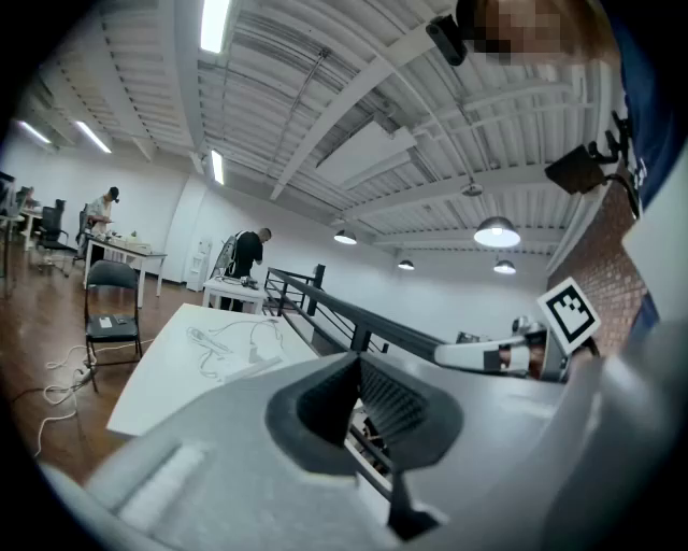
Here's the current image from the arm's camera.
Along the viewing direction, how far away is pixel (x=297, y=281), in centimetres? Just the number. 147.6
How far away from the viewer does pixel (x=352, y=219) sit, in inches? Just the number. 154.8
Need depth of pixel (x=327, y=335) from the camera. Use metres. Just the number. 0.899
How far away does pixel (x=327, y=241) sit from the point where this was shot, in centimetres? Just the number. 457.4
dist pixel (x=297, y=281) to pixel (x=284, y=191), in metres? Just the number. 3.339
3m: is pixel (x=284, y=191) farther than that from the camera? yes
